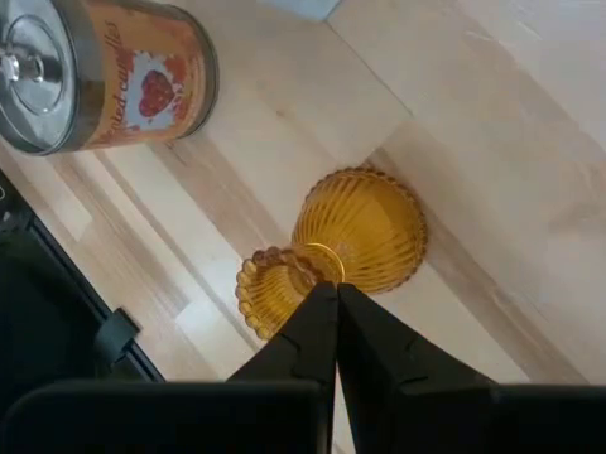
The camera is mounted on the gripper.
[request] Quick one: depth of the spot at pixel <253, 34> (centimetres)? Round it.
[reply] 21 cm
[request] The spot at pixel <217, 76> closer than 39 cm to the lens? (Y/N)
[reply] Y
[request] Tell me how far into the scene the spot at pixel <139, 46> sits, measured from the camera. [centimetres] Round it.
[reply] 18 cm
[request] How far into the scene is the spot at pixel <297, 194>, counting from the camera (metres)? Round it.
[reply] 0.22 m
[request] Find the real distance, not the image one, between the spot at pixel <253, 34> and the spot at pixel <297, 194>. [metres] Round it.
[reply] 0.08 m
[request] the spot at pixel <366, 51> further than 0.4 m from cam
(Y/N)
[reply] N
